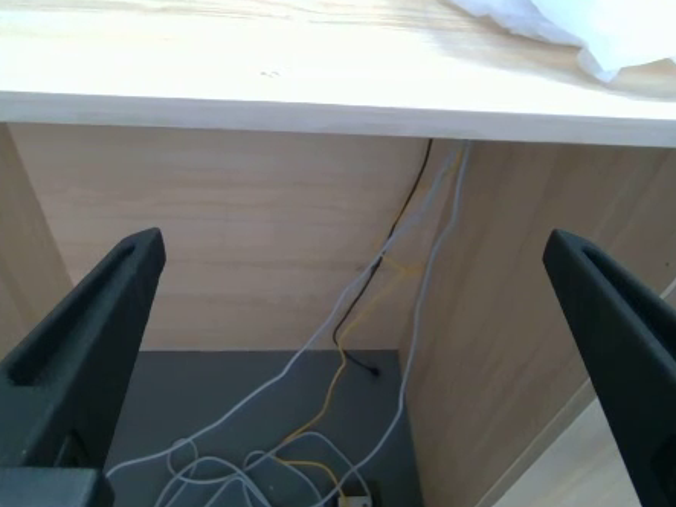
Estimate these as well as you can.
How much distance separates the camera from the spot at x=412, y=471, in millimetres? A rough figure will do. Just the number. 1026
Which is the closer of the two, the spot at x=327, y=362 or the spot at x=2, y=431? spot at x=2, y=431
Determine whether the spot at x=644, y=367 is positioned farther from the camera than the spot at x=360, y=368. No
